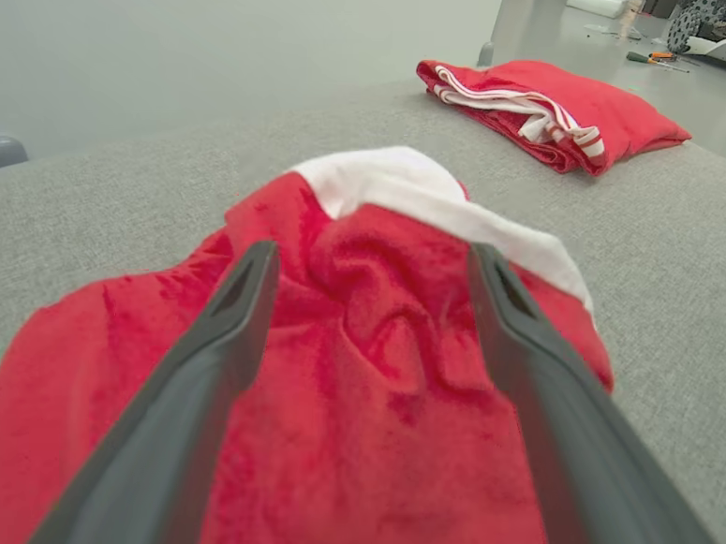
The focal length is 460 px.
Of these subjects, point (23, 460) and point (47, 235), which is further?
point (47, 235)

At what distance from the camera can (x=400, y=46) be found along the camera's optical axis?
83.1 centimetres

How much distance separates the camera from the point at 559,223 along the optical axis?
0.283 metres

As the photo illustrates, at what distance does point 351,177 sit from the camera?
12.6 centimetres

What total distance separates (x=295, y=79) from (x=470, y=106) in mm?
434

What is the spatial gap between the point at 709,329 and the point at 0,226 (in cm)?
36.6

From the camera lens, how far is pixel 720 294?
0.264m

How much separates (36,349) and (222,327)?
0.244 feet

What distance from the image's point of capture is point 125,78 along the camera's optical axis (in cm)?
54.9

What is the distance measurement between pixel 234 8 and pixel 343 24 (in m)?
0.200

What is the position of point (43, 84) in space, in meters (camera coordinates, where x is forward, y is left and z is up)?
(0.494, 0.365, 0.213)

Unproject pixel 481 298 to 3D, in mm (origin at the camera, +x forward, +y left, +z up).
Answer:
(93, -24, -5)

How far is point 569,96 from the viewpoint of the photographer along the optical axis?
1.230ft

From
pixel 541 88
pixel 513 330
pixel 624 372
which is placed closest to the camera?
pixel 513 330

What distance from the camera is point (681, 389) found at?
208 millimetres

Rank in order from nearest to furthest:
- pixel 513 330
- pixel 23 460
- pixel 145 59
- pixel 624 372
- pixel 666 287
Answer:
pixel 513 330 < pixel 23 460 < pixel 624 372 < pixel 666 287 < pixel 145 59

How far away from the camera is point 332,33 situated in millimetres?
710

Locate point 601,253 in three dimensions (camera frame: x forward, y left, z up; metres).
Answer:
(0.269, -0.140, 0.011)

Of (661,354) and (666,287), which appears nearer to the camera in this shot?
(661,354)

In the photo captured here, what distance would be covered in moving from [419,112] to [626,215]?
0.596 ft

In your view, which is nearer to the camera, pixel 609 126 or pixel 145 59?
pixel 609 126

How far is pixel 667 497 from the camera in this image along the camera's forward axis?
0.057 meters

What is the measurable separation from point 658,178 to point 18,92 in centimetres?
64.4
